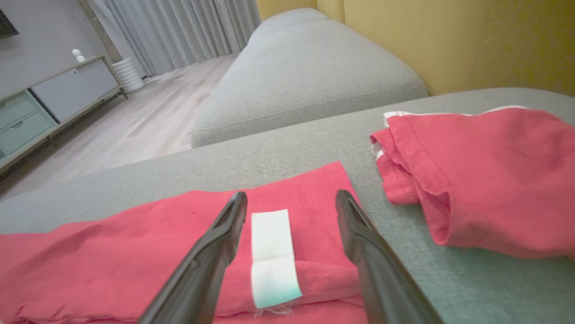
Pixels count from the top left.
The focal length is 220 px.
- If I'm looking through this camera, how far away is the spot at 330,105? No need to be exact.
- 18 in
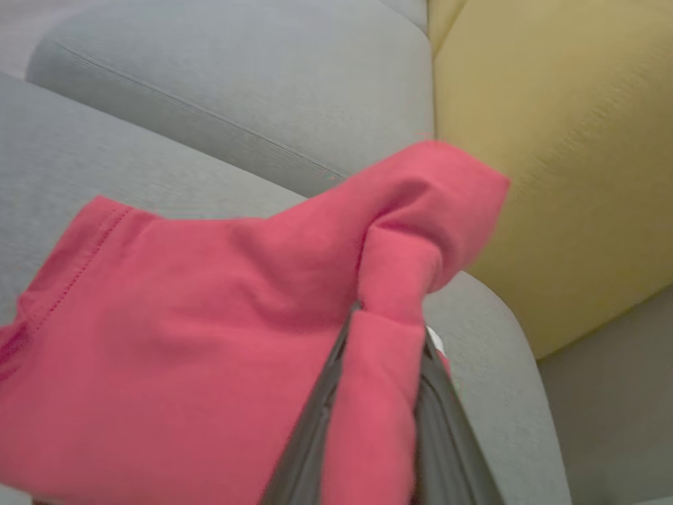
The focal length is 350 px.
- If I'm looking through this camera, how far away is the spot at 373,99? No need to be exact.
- 24 in
